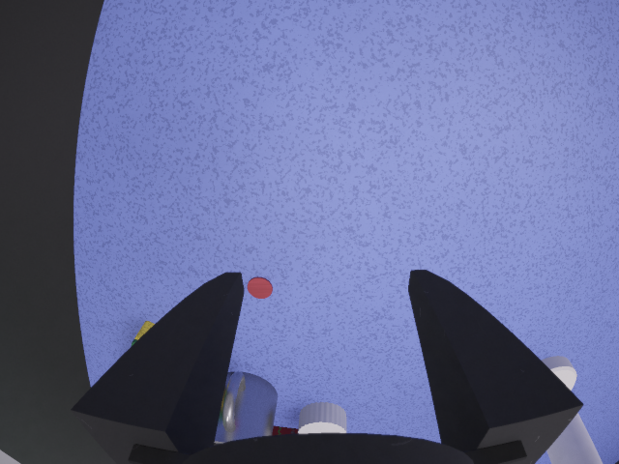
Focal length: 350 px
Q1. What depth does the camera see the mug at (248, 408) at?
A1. 0.287 meters.

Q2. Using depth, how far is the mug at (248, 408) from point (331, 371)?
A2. 0.087 meters.

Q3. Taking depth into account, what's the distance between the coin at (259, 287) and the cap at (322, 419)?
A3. 0.161 meters.

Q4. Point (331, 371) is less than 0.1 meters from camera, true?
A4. No.

